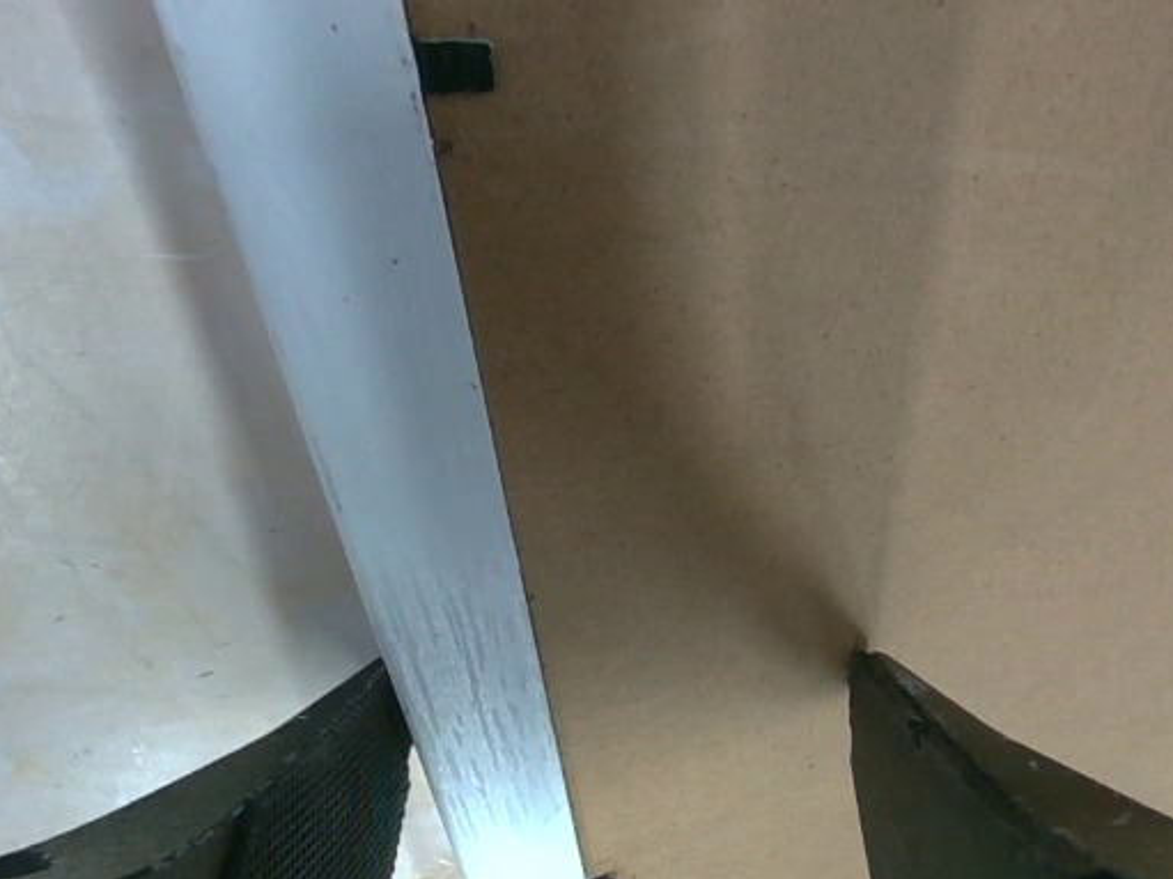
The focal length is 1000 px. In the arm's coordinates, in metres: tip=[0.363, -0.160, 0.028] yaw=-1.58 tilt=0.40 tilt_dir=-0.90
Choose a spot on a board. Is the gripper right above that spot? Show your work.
Board: pixel (1022, 297)
Where the gripper would land: (634, 679)
Offset right in the image ≈ 0.049 m
Offset up in the image ≈ 0.056 m
Image right, in the arm's axes = (cos(yaw), sin(yaw)) = (cos(-1.58), sin(-1.58)) = (-0.009, -1.000)
Image up, in the arm's axes = (-sin(yaw), cos(yaw)) = (1.000, -0.009)
Move = offset right · image right + offset up · image up = 0.049 · (-0.009, -1.000) + 0.056 · (1.000, -0.009) = (0.056, -0.050) m
New position = tip + move = (0.363, -0.160) + (0.056, -0.050) = (0.419, -0.210) m
Distance to move = √(0.056² + (-0.050)²) = 0.075 m
Lined up (within 0.02 m)? 0.075 ≥ 0.02, so no
